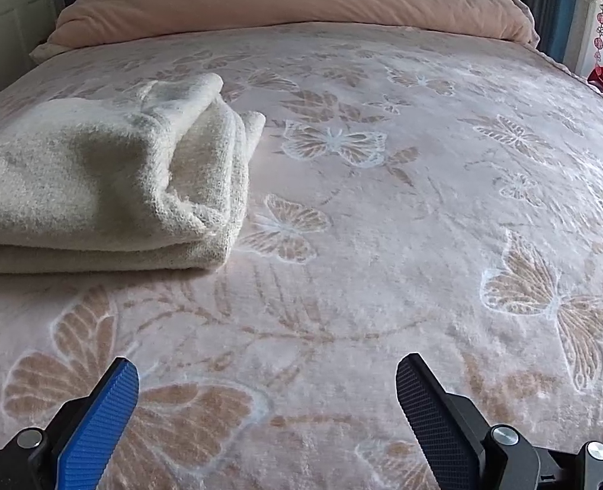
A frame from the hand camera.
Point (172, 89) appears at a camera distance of 0.322 m.
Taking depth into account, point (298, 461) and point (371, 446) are 0.034 m apart.
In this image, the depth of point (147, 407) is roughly 0.151 m.
